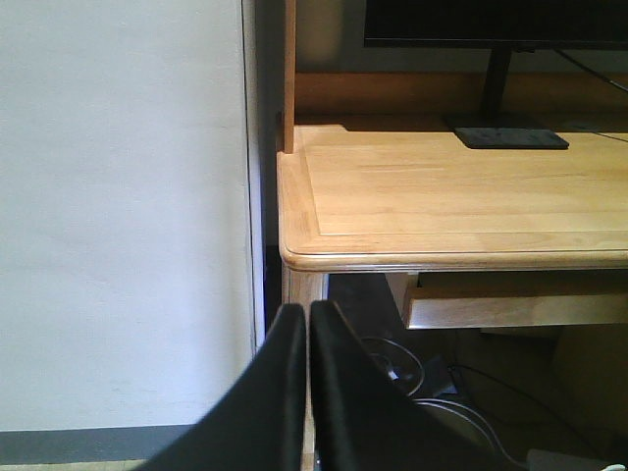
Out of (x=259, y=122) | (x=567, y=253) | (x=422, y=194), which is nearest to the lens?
(x=567, y=253)

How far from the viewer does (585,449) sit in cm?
114.4

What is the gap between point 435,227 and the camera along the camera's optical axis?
575 mm

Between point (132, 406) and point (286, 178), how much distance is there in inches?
24.46

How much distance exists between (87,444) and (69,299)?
37.5 centimetres

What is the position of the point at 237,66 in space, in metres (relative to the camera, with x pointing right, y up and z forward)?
(-0.094, 0.213, 0.696)

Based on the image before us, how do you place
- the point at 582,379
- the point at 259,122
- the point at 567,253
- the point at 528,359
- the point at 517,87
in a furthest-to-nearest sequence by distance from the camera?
the point at 528,359 > the point at 582,379 > the point at 517,87 > the point at 259,122 > the point at 567,253

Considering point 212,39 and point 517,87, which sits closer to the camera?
point 212,39

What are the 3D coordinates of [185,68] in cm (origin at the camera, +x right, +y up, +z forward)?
(-16.7, 20.8, 69.2)

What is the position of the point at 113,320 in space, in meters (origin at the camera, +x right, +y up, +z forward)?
(-0.346, -0.191, 0.892)

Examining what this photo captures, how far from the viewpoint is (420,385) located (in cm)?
130.0

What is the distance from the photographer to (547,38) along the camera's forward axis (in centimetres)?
79.6

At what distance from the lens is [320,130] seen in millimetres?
871

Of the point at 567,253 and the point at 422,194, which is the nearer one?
the point at 567,253

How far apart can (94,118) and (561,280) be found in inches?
26.03

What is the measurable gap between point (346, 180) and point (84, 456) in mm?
860

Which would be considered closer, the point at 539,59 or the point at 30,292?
the point at 30,292

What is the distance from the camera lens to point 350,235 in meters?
0.55

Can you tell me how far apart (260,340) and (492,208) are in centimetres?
53.6

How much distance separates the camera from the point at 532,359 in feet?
4.57

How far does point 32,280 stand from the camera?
0.84m

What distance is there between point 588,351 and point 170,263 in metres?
1.05

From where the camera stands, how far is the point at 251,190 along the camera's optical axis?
0.81 meters
